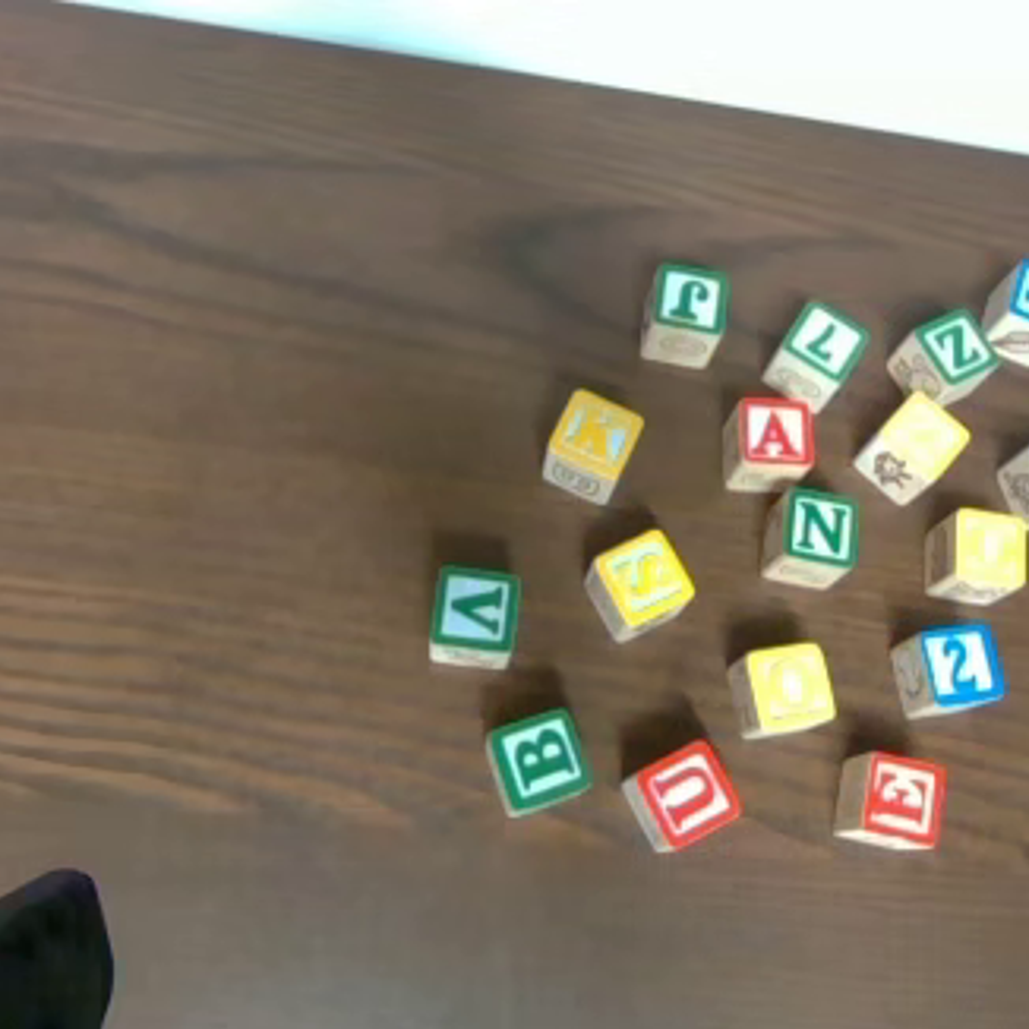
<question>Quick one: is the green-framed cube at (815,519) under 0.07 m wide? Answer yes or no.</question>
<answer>yes</answer>
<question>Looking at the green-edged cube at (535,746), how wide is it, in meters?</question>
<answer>around 0.031 m</answer>
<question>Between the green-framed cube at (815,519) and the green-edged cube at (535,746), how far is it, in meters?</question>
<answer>around 0.143 m</answer>
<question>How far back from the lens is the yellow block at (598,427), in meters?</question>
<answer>around 0.405 m</answer>
